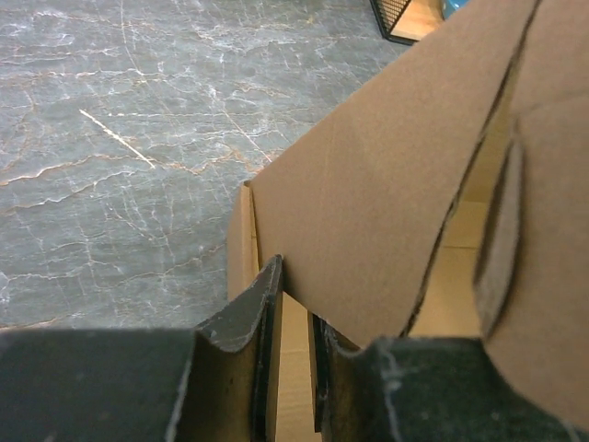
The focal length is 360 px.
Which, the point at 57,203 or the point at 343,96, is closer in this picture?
the point at 57,203

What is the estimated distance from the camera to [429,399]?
30mm

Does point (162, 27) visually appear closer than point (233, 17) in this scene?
Yes

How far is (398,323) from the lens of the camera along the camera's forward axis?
0.081 m

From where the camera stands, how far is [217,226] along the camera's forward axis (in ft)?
0.831

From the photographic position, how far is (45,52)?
0.266 metres

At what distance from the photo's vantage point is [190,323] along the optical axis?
0.726ft

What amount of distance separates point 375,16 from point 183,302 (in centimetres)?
40.0

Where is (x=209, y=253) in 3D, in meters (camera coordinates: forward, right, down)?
(0.243, -0.061, 0.021)

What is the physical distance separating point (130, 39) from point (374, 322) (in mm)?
318

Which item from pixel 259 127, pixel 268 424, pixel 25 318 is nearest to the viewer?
pixel 268 424

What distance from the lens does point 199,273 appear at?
236 millimetres

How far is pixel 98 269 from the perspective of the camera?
0.218 metres

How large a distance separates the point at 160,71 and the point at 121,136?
0.073 m

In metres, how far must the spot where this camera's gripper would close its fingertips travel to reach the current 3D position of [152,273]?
0.120

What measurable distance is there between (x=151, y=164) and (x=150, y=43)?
0.120m

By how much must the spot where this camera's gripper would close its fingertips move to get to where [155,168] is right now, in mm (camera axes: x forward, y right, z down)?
(108, -101, -57)

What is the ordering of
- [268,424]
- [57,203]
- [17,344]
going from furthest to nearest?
[57,203] → [268,424] → [17,344]

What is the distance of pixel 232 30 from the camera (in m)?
0.341

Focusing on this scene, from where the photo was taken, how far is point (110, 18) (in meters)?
0.299

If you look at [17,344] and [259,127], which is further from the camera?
[259,127]

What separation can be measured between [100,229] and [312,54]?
26.2cm

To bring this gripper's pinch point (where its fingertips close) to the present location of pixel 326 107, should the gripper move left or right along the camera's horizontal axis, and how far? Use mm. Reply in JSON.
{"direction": "right", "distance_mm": 27}

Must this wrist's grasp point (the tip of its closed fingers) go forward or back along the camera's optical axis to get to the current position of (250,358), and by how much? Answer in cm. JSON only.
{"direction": "back", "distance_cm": 9.5}

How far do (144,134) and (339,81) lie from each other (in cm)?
19.7

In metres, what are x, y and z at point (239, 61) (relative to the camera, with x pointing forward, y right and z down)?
(0.327, -0.054, -0.147)

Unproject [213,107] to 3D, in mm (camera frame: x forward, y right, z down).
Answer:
(296, -70, -95)
